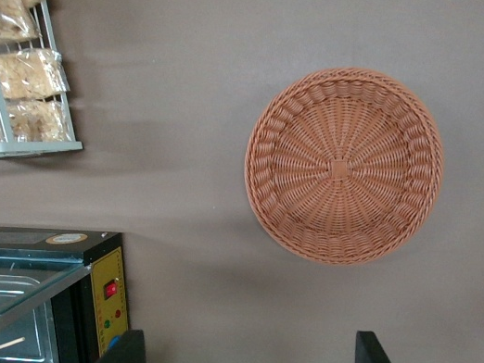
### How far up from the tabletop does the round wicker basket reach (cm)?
5.8 cm.

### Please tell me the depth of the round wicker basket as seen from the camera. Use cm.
57.5 cm.

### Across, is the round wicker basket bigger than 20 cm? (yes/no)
Yes.

